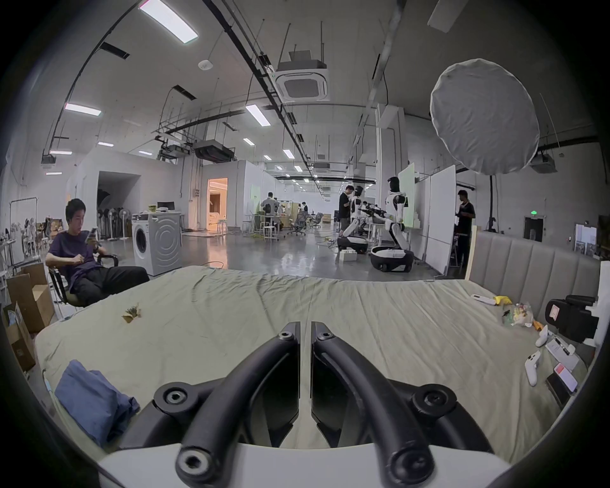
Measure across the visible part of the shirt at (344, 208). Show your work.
Actual span: about 65.9 cm
Opposite edges: (344, 193), (344, 218)
Span in pixels = 218 - 193 = 25 px
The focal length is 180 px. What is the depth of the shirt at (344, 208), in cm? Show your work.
Depth = focal length * actual span / span in pixels = 180 * 65.9 / 25 = 474.5 cm
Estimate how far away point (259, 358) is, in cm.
6.8
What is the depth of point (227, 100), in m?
3.929
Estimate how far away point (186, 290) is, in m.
0.711
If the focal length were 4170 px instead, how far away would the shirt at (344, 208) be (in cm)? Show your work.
Depth = focal length * actual span / span in pixels = 4170 * 65.9 / 25 = 10992.1 cm
